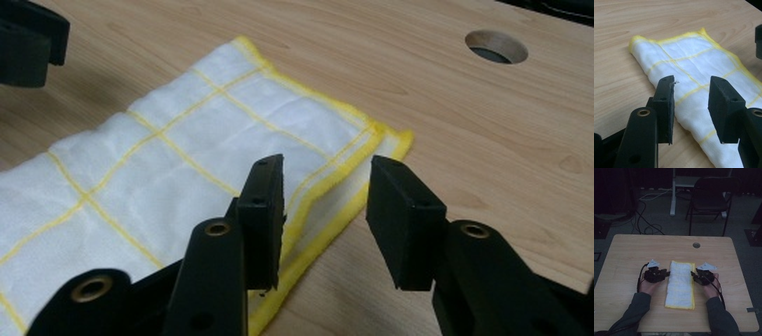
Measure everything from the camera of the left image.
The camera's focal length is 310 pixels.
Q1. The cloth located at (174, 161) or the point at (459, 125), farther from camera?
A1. The point at (459, 125).

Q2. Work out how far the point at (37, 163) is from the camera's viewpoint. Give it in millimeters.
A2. Roughly 143 millimeters.

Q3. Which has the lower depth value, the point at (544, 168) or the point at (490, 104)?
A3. The point at (544, 168).

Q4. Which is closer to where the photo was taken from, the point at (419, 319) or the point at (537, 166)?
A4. The point at (419, 319).

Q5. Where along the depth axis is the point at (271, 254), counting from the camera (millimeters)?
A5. Roughly 75 millimeters.

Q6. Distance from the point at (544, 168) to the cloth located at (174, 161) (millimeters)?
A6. Roughly 208 millimeters.

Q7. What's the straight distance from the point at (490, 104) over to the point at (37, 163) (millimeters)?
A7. Roughly 269 millimeters.

